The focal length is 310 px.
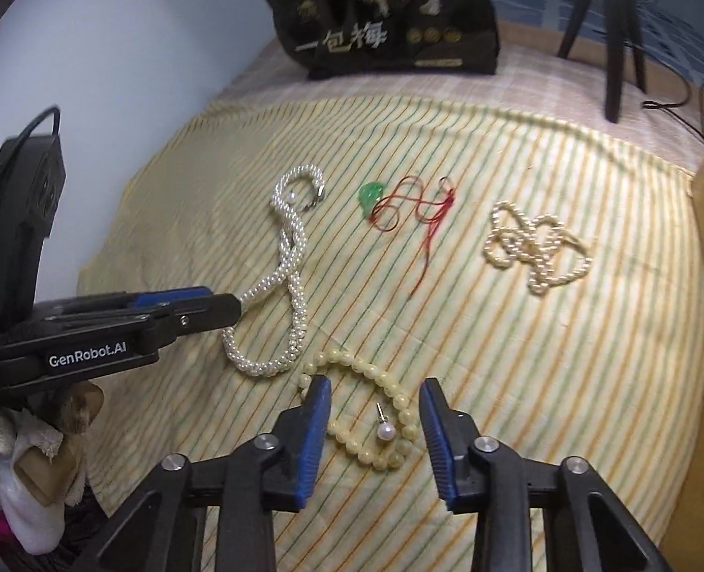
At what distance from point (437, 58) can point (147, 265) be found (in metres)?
0.36

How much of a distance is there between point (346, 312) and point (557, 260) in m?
0.12

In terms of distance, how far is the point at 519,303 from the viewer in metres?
0.14

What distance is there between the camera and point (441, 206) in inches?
7.21

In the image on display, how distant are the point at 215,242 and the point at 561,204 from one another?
256 millimetres

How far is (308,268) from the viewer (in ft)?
0.65

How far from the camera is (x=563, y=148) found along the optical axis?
0.17 meters

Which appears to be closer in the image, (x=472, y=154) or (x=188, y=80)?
(x=472, y=154)

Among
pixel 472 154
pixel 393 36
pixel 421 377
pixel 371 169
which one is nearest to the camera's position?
pixel 421 377

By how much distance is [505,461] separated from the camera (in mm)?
62

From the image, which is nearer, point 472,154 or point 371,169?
point 472,154

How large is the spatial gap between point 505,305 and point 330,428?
108mm

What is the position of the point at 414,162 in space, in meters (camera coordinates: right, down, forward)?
(0.043, -0.088, 0.206)

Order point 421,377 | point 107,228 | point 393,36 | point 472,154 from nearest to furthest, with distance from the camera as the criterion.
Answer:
point 421,377
point 472,154
point 393,36
point 107,228

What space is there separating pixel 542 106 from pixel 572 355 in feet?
0.68

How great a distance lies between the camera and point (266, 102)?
336 mm

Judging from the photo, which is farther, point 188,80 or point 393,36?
point 188,80

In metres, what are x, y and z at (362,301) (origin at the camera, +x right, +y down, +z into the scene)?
(0.006, 0.009, 0.174)

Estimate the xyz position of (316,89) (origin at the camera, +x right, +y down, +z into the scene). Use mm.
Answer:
(-44, -228, 310)

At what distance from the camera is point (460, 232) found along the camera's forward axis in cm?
17.1

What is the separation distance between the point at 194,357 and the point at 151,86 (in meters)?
0.42

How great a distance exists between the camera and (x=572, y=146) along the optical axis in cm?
16.6

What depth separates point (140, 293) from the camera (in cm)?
16.5
